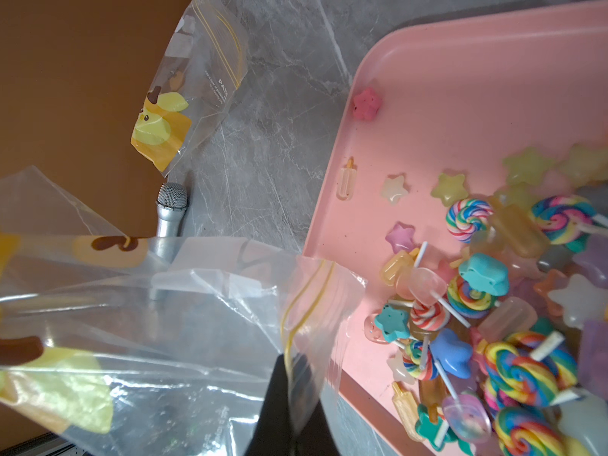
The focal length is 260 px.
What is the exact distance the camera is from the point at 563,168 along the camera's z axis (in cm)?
14.6

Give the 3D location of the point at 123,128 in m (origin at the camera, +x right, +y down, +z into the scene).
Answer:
(-0.347, -0.178, 0.470)

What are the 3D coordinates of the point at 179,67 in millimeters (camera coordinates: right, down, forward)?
(-168, -202, 332)

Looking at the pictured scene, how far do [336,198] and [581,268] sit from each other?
0.512ft

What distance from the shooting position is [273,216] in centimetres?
29.8

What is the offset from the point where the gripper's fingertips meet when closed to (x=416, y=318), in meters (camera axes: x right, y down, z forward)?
(0.078, 0.007, 0.078)

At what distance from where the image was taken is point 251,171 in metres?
0.33

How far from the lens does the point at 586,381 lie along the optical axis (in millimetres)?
112

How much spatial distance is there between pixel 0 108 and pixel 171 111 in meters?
0.28

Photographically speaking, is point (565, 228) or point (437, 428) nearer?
point (565, 228)

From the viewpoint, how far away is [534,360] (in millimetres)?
120

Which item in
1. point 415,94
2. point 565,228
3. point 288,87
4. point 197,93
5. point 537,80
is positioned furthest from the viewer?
point 197,93

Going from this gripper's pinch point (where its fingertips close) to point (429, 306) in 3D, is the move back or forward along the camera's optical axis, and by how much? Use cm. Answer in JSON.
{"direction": "forward", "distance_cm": 7.7}

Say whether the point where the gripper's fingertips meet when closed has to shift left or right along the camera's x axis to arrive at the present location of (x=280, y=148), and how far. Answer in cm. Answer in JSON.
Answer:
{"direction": "left", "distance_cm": 2.4}

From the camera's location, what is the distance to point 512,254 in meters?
0.14

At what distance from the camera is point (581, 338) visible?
0.405 feet

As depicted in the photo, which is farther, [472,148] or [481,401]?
[472,148]

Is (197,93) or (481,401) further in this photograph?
(197,93)

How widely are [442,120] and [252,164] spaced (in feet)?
0.72

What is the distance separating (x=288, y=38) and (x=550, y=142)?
10.47 inches

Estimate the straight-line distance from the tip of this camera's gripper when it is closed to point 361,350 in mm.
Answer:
140

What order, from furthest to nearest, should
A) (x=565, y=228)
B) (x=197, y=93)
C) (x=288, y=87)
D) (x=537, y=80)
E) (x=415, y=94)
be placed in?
(x=197, y=93)
(x=288, y=87)
(x=415, y=94)
(x=537, y=80)
(x=565, y=228)

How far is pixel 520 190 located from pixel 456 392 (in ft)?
0.38

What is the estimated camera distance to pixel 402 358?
0.19 meters

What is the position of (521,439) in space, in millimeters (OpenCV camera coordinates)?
(99, 90, 124)

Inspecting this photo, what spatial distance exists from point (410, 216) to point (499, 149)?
0.06 m

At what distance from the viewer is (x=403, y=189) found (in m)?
0.20
